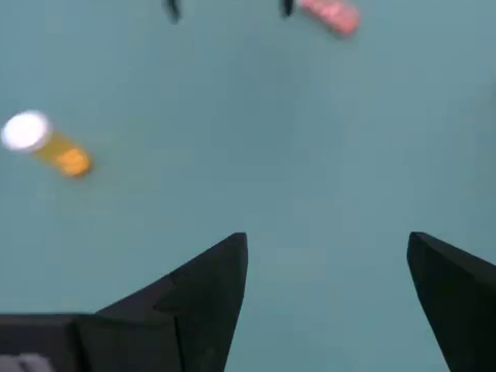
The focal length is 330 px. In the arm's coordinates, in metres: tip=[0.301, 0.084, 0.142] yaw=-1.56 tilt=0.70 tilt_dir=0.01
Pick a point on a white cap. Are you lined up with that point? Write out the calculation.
White cap: pixel (26, 130)
Where the gripper would land, going straight down: (308, 278)
Offset right in the image ≈ -0.186 m
Offset up in the image ≈ 0.087 m
Image right, in the arm's axes = (cos(yaw), sin(yaw)) = (cos(-1.56), sin(-1.56)) = (0.011, -1.000)
Image up, in the arm's axes = (-sin(yaw), cos(yaw)) = (1.000, 0.011)
Move = offset right × image right + offset up × image up = -0.186 × (0.011, -1.000) + 0.087 × (1.000, 0.011) = (0.085, 0.187) m
Goal = tip + move = (0.301, 0.084) + (0.085, 0.187) = (0.386, 0.271) m
Length of the move = √(0.085² + 0.187²) = 0.205 m
Lined up (within 0.02 m)? 0.205 ≥ 0.02, so no
